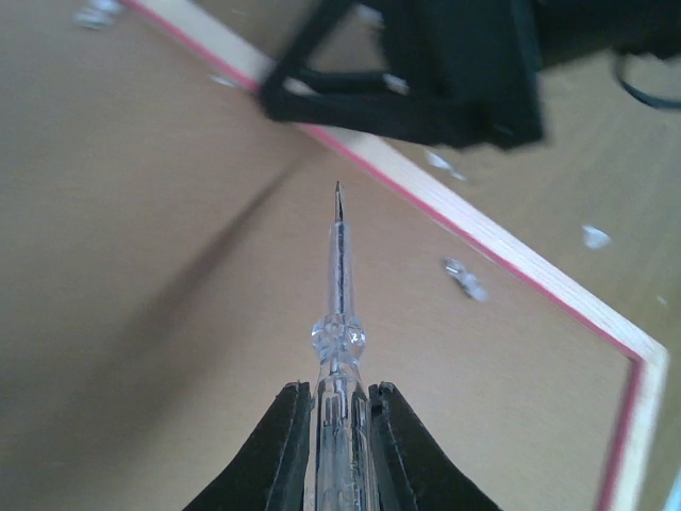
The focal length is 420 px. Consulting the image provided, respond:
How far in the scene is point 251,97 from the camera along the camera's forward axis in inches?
7.06

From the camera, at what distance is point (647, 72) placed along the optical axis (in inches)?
11.45

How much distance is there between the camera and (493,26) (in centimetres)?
9.6

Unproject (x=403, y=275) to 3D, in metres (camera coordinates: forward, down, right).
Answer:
(0.195, 0.007, 0.030)

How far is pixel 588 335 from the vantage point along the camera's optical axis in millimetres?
227

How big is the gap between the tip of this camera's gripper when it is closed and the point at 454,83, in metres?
0.09

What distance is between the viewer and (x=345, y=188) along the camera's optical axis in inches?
7.43

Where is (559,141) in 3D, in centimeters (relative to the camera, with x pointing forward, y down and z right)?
(24.8, -7.1, 13.2)

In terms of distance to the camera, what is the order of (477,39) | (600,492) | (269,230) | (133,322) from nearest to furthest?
(477,39) < (133,322) < (269,230) < (600,492)

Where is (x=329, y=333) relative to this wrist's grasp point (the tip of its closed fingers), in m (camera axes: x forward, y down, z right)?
(0.008, -0.016, -0.003)

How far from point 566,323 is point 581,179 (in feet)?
0.29

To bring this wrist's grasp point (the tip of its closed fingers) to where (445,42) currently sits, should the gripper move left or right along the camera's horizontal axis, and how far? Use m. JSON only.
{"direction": "right", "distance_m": 0.026}

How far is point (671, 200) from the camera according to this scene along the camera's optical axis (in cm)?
27.2

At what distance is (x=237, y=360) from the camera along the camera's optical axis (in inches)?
6.27

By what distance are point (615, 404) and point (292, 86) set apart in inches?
9.09

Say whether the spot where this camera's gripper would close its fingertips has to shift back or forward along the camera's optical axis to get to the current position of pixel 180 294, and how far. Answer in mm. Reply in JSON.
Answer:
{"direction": "forward", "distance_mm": 59}

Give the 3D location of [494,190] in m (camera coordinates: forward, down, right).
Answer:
(0.224, -0.038, 0.084)

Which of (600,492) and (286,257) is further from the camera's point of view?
(600,492)

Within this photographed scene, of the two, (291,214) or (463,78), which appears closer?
(463,78)

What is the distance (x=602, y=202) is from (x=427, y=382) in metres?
0.16

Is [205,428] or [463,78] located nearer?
[463,78]

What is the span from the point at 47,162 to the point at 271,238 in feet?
0.28

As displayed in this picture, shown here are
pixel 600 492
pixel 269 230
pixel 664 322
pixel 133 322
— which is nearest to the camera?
pixel 133 322

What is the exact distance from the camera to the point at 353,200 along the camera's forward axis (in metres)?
0.19

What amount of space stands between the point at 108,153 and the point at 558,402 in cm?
23.5

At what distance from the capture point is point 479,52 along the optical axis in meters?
0.10

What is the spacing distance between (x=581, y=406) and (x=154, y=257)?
0.716ft
